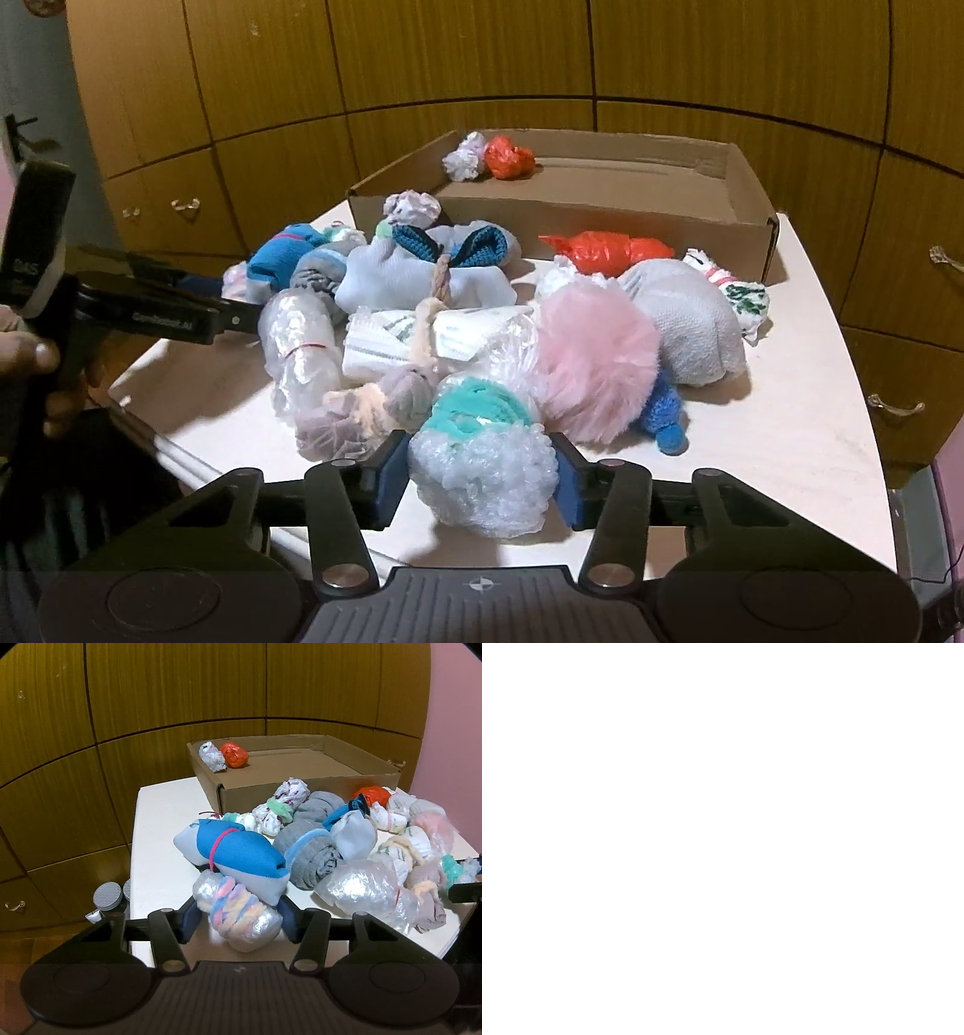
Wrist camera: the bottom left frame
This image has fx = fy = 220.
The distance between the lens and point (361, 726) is 18.4 inches.
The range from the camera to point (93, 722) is 10.1 inches.
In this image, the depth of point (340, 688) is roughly 15.4 inches.
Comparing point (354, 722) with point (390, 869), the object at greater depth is point (354, 722).
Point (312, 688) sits 15.0 inches from the camera.
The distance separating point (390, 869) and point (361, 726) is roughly 20.1 inches.
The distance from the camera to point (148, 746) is 12.9 inches.
